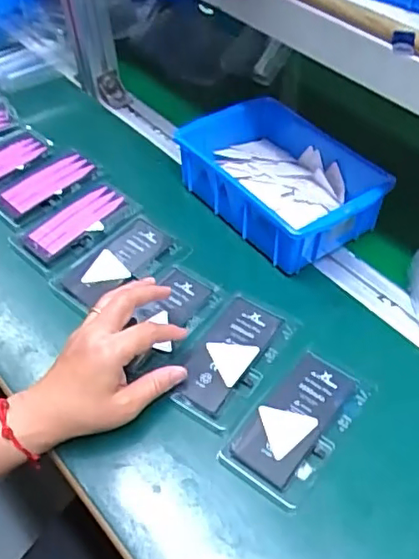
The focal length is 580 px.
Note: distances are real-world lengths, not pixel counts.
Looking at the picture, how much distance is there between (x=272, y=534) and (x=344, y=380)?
0.139 metres

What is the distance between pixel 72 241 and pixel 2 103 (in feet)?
0.962

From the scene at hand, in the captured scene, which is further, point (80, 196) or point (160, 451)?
point (80, 196)

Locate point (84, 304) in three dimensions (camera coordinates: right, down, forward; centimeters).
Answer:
(-12.0, 2.4, 55.9)

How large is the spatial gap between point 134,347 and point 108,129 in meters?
0.423

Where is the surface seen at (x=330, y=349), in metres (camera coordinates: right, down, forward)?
(0.105, 0.061, 0.499)

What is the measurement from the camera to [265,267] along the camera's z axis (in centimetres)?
57.6

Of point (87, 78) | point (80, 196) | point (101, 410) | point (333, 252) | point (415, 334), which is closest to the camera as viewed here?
point (101, 410)

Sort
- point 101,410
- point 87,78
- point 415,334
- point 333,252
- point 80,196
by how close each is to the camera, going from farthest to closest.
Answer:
point 87,78 → point 80,196 → point 333,252 → point 415,334 → point 101,410

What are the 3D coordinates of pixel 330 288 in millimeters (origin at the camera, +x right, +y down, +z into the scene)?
(117, 9, 556)

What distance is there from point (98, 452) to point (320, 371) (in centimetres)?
19.4

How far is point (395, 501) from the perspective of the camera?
0.418 metres

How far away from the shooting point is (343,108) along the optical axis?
718mm

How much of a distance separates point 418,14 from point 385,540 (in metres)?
0.371

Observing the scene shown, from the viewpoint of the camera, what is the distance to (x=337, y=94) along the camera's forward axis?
695mm

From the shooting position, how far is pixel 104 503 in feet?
1.419

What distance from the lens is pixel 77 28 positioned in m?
0.789

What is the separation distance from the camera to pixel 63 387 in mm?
439

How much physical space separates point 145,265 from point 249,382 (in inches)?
6.71

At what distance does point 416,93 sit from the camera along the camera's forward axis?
1.393 ft

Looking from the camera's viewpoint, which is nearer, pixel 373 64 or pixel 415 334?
pixel 373 64

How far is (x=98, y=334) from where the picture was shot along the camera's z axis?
45.1cm

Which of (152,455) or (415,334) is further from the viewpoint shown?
(415,334)
